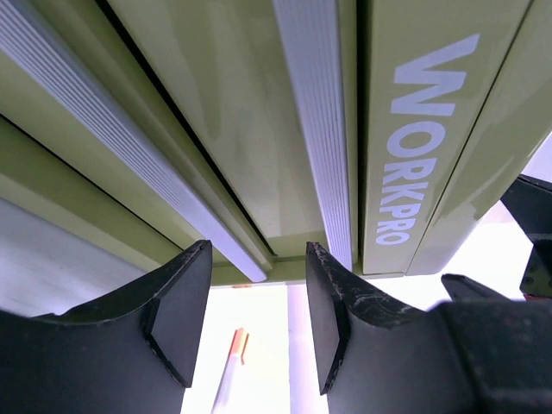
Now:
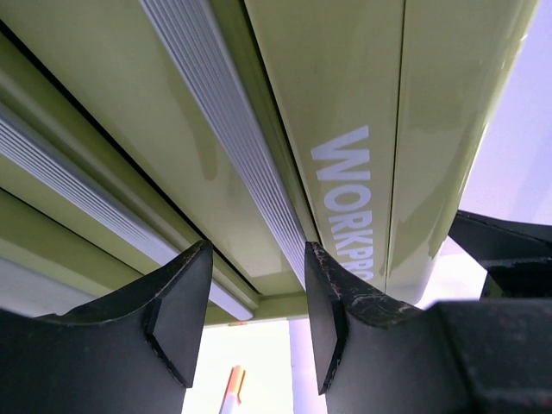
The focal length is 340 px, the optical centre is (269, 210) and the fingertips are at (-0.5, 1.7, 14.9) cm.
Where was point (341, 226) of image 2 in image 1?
[396, 176]
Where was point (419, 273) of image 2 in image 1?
[456, 238]
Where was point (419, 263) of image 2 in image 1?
[459, 227]
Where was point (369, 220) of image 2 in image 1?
[429, 170]
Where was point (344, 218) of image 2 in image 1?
[402, 166]
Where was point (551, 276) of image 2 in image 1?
out of view
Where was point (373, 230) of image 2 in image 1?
[429, 184]
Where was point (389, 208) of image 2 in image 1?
[456, 156]
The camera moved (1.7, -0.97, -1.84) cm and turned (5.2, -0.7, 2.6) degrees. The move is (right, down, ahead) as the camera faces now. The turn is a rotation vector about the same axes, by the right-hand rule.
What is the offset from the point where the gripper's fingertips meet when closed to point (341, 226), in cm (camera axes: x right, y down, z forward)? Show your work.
Same point in image 1: (396, 176)
Lens distortion: small
Without the rotation = (396, 176) rotated by (-5.2, 0.7, -2.6) degrees = (399, 201)
Parallax in x = 399 - 341 = 58 px
Pixels from centre = 399 - 269 = 130 px
Depth = (focal length * move right - pixels from centre * move ahead) / parallax = (340 * 1.7 - 130 * (-1.84)) / 58 = (578 - (-239.2)) / 58 = 817.2 / 58 = 14.1 cm
Right of the camera = (x - centre x) * depth / focal length = (341 - 269) * 14.1 / 340 = 3.0 cm
Down from the camera = (y - centre y) * depth / focal length = (226 - 210) * 14.1 / 340 = 0.7 cm
Offset = (right, down, depth) - fingertips = (3.0, 0.7, 14.1) - (-0.5, 1.7, 14.9) = (3.5, -1.0, -0.8) cm
Between the fingers? maybe
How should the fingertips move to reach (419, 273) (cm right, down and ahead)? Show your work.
Same point in image 1: (456, 238)
Lens distortion: small
Without the rotation = (456, 238) rotated by (-5.2, 0.7, -2.6) degrees = (465, 261)
Parallax in x = 465 - 419 = 46 px
Pixels from centre = 465 - 269 = 196 px
Depth = (focal length * move right - pixels from centre * move ahead) / parallax = (340 * 1.7 - 196 * (-1.84)) / 46 = (578 - (-360.64)) / 46 = 938.64 / 46 = 20.4 cm
Right of the camera = (x - centre x) * depth / focal length = (419 - 269) * 20.4 / 340 = 9.0 cm
Down from the camera = (y - centre y) * depth / focal length = (273 - 210) * 20.4 / 340 = 3.8 cm
Offset = (right, down, depth) - fingertips = (9.0, 3.8, 20.4) - (-0.5, 1.7, 14.9) = (9.5, 2.1, 5.5) cm
Between the fingers? no
